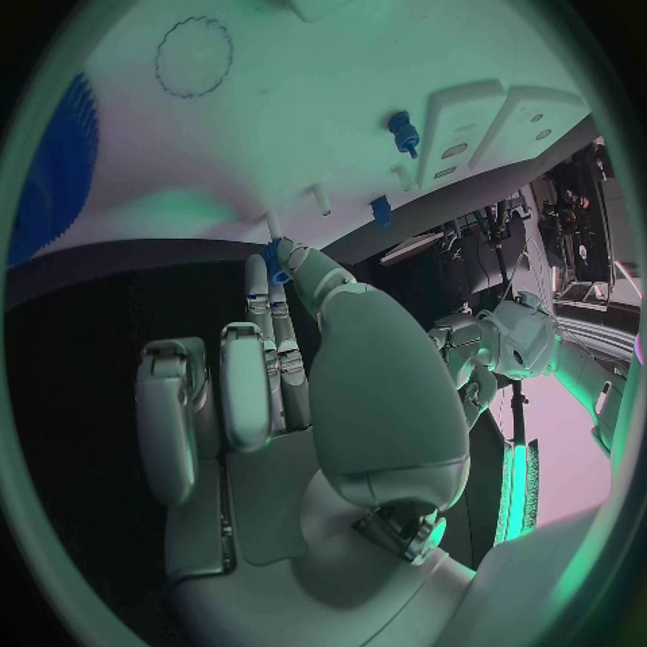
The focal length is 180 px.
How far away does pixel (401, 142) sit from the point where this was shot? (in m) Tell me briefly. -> Roughly 0.078 m.
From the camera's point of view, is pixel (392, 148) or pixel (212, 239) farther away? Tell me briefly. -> Looks like pixel (212, 239).
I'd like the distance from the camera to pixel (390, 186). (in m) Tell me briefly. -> It's about 0.157 m away.
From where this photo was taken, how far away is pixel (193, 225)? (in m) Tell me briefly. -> It's roughly 0.097 m from the lens.
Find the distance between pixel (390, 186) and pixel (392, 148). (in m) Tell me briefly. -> 0.061 m or so.
